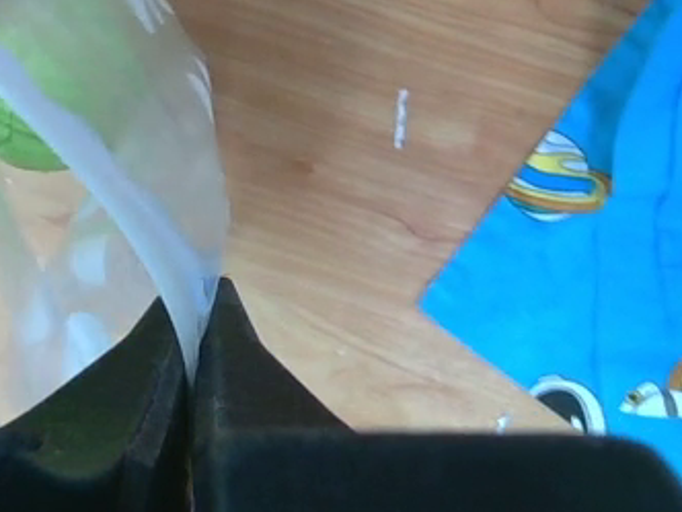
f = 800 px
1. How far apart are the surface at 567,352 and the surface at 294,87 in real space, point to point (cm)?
16.5
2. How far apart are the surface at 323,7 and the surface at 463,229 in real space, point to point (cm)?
11.6
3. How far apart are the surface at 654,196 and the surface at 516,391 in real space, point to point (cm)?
10.1
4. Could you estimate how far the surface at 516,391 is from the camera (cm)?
36.7
